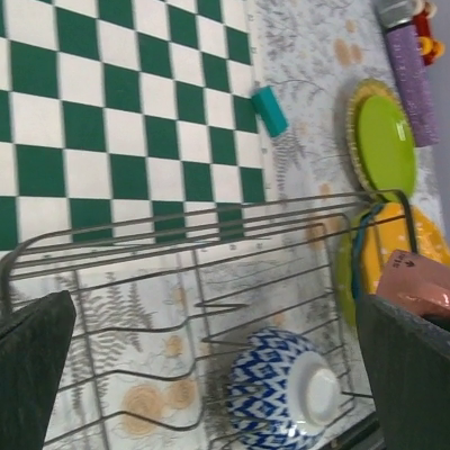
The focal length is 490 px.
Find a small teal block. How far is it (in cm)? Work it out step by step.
Pixel: (263, 98)
Opposite edges: (258, 89), (280, 132)
Apparent size = sqrt((280 - 258)^2 + (132 - 89)^2) = 48 px
Physical size: about 5.0 cm
Distance from the camera = focal length * physical size / apparent size = 490 * 5.0 / 48 = 51.0 cm
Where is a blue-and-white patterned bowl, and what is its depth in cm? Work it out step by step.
Pixel: (284, 385)
Opposite edges: (230, 385), (337, 404)
Apparent size = sqrt((337 - 230)^2 + (404 - 385)^2) = 109 px
Physical size: about 9.5 cm
Distance from the camera = focal length * physical size / apparent size = 490 * 9.5 / 109 = 42.7 cm
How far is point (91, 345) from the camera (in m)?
0.36
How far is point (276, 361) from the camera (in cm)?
40.5
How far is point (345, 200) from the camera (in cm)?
61.4
